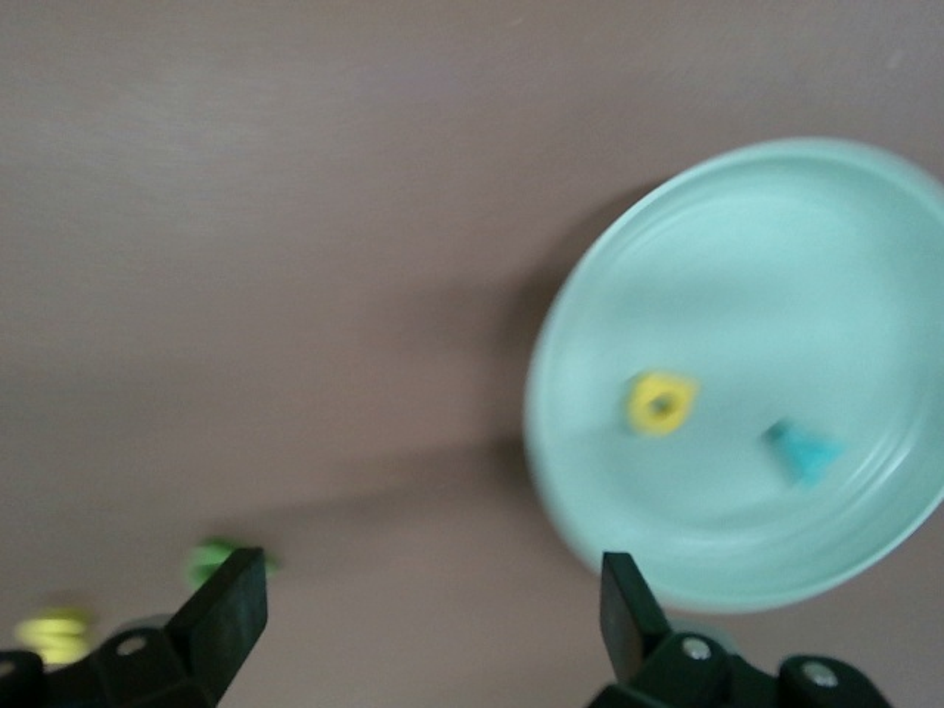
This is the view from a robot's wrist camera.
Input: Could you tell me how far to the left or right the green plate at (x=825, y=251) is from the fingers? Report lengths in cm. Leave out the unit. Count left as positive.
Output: -16.0
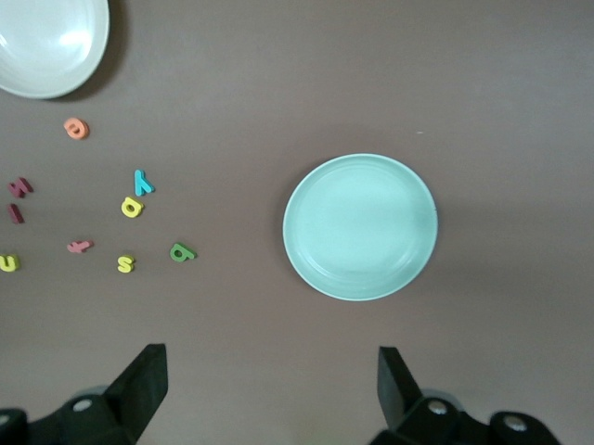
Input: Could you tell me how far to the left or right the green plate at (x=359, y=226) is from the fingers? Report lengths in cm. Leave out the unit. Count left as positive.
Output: -9.5
